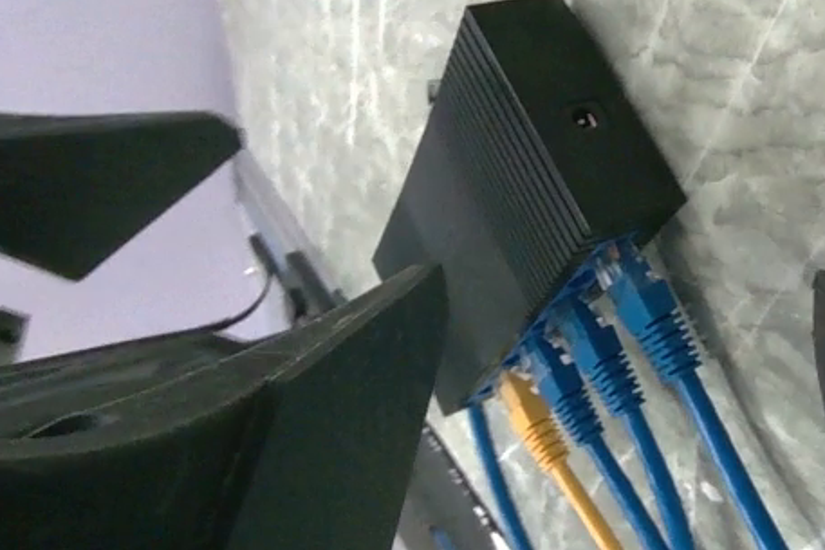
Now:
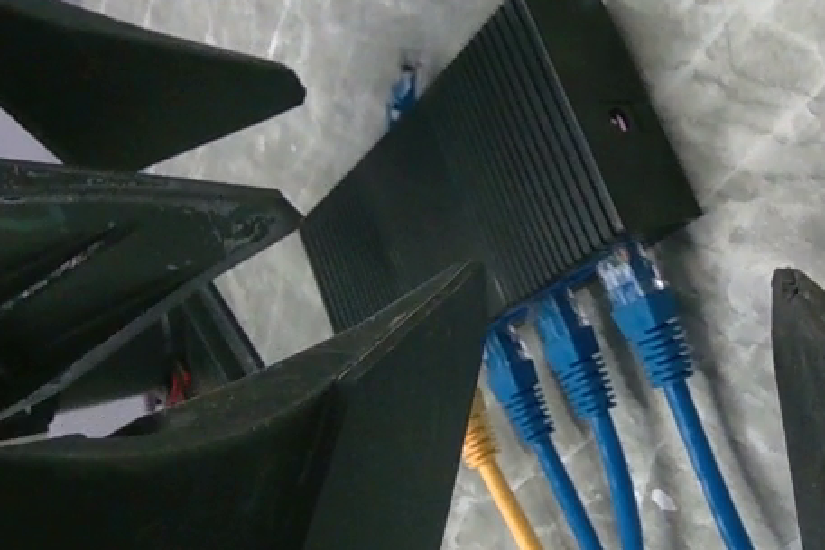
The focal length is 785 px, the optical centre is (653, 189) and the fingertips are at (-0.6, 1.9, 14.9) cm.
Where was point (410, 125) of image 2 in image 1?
[428, 151]
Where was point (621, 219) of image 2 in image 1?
[588, 218]
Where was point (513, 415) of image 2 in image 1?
[563, 418]
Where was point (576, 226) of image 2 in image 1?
[555, 230]
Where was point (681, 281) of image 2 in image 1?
[683, 270]
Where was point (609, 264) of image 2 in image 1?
[602, 263]
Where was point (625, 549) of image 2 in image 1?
[675, 543]
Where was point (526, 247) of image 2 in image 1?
[525, 255]
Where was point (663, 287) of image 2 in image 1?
[659, 279]
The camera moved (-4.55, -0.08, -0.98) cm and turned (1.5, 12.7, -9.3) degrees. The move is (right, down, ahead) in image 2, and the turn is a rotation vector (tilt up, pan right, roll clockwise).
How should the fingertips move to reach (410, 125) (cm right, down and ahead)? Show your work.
Same point in image 1: (428, 151)
Lens distortion: small
Corrected for the turn = (428, 151) rotated by (-1.5, -12.7, 9.3) degrees = (233, 115)
Disparity in x = 233 − 410 = -177 px
Pixels from centre = 233 − 653 = -420 px
Depth = (focal length × move right − pixels from centre × move ahead) ÷ disparity = (785 × (-4.55) − (-420) × (-0.98)) ÷ (-177) = (-3571.75 − 411.6) ÷ (-177) = -3983.35 ÷ (-177) = 22.5 cm
Right of the camera = (x − centre x) × depth ÷ focal length = (410 − 653) × 22.5 ÷ 785 = -7.0 cm
Down from the camera = (y − centre y) × depth ÷ focal length = (125 − 189) × 22.5 ÷ 785 = -1.8 cm
From the fingertips = (right, down, depth) − fingertips = (-7.0, -1.8, 22.5) − (-0.6, 1.9, 14.9) = (-6.4, -3.7, 7.6) cm
Between the fingers? no
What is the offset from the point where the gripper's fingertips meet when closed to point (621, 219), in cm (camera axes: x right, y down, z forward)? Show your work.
Same point in image 1: (588, 218)
Lens distortion: small
Corrected for the turn = (588, 218) rotated by (-1.5, -12.7, 9.3) degrees = (401, 214)
Disparity in x = 401 − 621 = -220 px
Pixels from centre = 401 − 653 = -252 px
Depth = (focal length × move right − pixels from centre × move ahead) ÷ disparity = (785 × (-4.55) − (-252) × (-0.98)) ÷ (-220) = (-3571.75 − 246.96) ÷ (-220) = -3818.71 ÷ (-220) = 17.4 cm
Right of the camera = (x − centre x) × depth ÷ focal length = (621 − 653) × 17.4 ÷ 785 = -0.7 cm
Down from the camera = (y − centre y) × depth ÷ focal length = (219 − 189) × 17.4 ÷ 785 = 0.7 cm
From the fingertips = (right, down, depth) − fingertips = (-0.7, 0.7, 17.4) − (-0.6, 1.9, 14.9) = (-0.1, -1.2, 2.5) cm
Between the fingers? no
